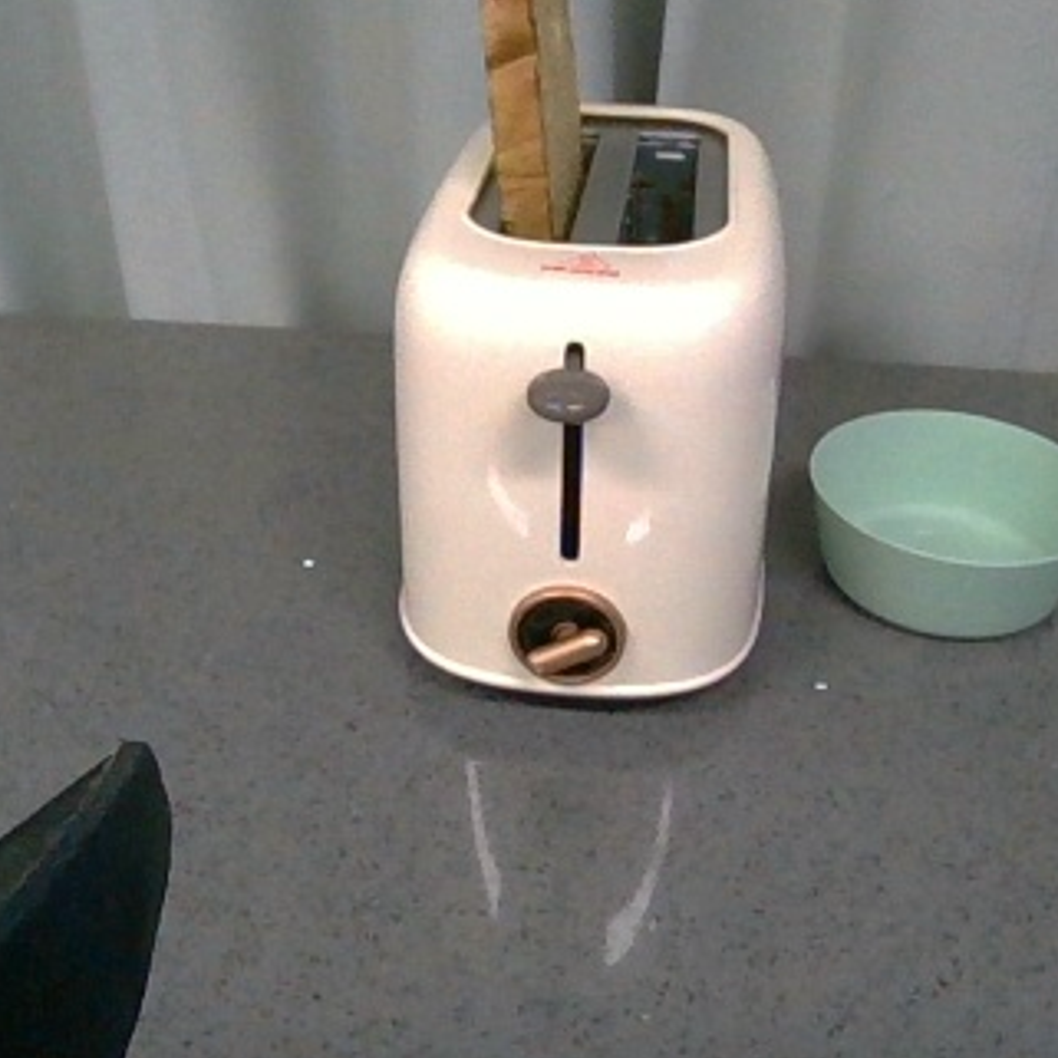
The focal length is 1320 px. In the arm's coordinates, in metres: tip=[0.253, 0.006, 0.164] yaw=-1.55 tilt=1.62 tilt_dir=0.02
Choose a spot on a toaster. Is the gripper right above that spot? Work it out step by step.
Toaster: pixel (585, 423)
Going straight down, the gripper lands: below the picture
Gap right in the picture ≈ 0.003 m
Gap up in the picture ≈ 0.290 m
Picture right, in the arm's axes = (cos(yaw), sin(yaw)) = (cos(-1.55), sin(-1.55)) = (0.021, -1.000)
Picture up, in the arm's axes = (-sin(yaw), cos(yaw)) = (1.000, 0.021)
Move = gap right * picture right + gap up * picture up = 0.003 * (0.021, -1.000) + 0.290 * (1.000, 0.021) = (0.290, 0.003) m
Goal = tip + move = (0.253, 0.006) + (0.290, 0.003) = (0.543, 0.009) m
Distance to move = sqrt(0.290^2 + 0.003^2) = 0.290 m
Lined up (within 0.02 m)? 0.290 >= 0.02, so no
